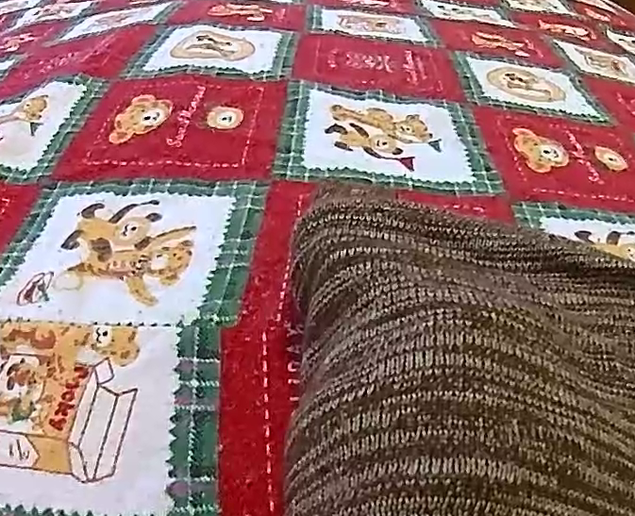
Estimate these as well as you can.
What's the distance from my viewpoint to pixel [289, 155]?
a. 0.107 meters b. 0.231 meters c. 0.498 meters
b.
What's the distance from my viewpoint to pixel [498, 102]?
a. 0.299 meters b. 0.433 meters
a.
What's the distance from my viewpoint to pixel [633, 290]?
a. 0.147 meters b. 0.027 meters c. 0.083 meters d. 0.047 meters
a.
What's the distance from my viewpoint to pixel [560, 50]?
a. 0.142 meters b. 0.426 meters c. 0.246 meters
b.
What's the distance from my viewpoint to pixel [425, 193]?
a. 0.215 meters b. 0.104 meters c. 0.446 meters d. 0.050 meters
a.
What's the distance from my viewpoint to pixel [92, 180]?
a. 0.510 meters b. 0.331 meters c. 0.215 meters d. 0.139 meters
c.
